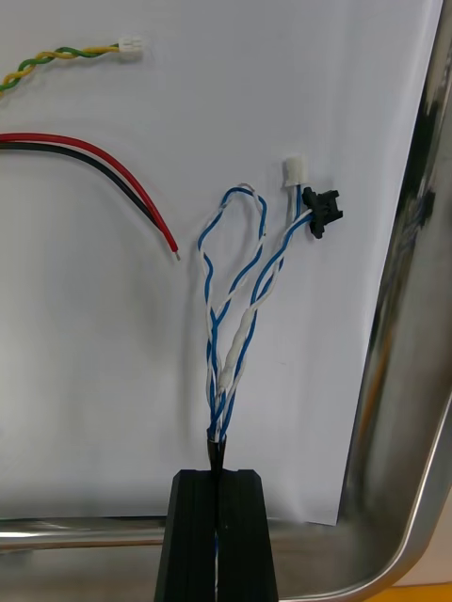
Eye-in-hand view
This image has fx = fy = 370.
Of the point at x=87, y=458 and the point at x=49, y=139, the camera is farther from the point at x=87, y=458.
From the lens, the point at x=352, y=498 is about 15.2 centimeters away.
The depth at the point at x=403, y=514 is 13.0 centimeters.
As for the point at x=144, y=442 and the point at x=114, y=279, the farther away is the point at x=144, y=442.
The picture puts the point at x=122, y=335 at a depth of 12.5 centimeters.
